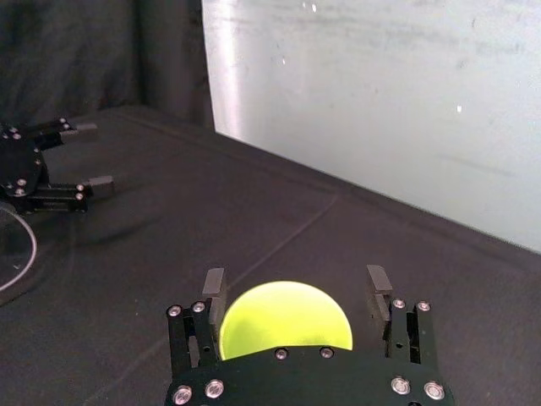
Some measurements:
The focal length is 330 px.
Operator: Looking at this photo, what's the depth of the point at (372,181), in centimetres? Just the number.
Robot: 75.2
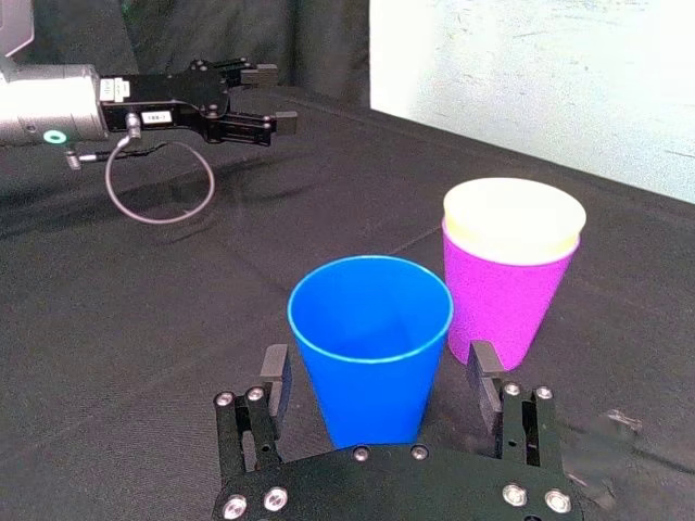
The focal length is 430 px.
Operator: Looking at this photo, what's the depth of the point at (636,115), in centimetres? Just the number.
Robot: 62.3
